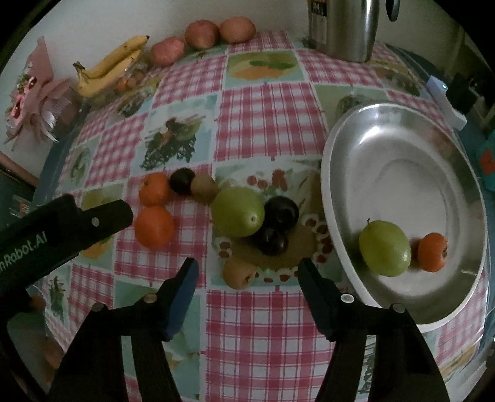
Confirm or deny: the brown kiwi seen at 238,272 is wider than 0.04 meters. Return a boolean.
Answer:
False
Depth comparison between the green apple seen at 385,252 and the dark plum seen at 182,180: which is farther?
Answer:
dark plum
